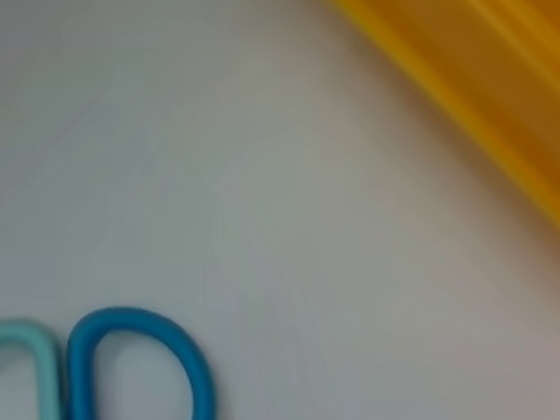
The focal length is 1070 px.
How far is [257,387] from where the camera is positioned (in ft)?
0.662

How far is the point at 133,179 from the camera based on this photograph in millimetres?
206

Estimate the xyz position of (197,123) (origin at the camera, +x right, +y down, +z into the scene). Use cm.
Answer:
(-1.6, -1.7, 20.9)

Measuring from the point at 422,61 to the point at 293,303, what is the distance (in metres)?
0.054

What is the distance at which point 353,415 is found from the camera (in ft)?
0.665

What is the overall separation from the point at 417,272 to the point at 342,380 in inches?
0.99

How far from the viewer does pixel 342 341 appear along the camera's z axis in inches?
8.06

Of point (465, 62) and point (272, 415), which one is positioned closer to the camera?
point (465, 62)

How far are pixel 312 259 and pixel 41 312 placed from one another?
0.171 feet

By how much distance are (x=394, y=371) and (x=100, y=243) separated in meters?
0.061

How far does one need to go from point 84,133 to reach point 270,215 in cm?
3.9

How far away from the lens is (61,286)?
7.93 inches

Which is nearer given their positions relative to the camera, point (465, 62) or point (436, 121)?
point (465, 62)

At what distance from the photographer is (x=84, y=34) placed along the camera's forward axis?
0.689 ft

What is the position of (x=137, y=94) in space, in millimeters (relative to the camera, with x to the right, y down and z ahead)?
(-28, -23, 209)

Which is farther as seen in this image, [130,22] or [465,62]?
[130,22]

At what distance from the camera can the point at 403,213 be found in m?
0.210

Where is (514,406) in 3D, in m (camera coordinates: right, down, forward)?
(0.044, 0.037, 0.206)

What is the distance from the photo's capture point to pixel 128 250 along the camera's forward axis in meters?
0.204

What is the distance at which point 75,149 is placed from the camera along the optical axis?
0.206 meters
